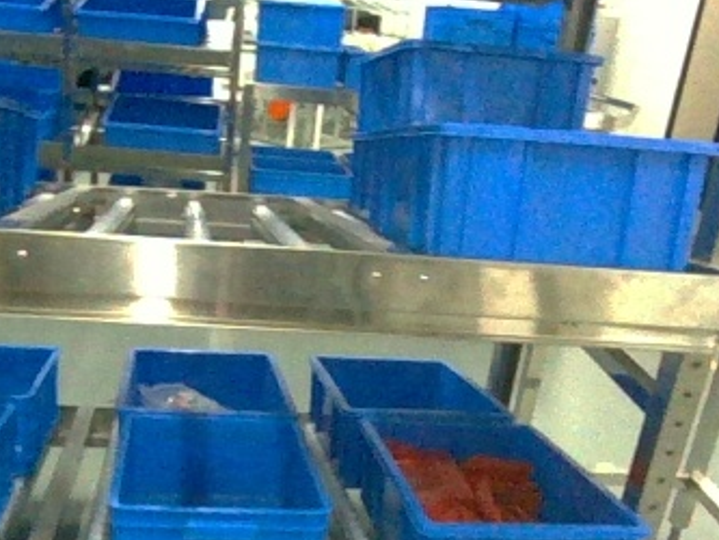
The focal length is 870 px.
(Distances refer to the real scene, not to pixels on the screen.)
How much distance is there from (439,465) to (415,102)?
0.68 meters

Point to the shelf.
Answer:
[188, 279]

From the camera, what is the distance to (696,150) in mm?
1106

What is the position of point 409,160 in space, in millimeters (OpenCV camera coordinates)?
(65, -149, 1244)

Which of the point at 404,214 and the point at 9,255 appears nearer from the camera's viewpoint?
the point at 9,255

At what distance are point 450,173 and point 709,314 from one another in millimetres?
381

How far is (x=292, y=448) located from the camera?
1.59m

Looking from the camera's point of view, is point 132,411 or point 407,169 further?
point 132,411

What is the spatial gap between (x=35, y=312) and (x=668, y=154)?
0.78m

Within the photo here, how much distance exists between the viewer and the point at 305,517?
124.6cm

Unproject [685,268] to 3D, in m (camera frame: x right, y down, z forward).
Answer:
(0.436, 0.002, 1.235)

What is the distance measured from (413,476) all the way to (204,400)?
58.1cm

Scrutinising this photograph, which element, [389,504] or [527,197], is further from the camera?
[389,504]

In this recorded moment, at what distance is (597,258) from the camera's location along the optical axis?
3.801 feet

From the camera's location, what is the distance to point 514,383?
2103 millimetres

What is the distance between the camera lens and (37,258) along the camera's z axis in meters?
0.98

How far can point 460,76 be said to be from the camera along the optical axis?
153.8 centimetres

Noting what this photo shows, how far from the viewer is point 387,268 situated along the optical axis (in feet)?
3.53
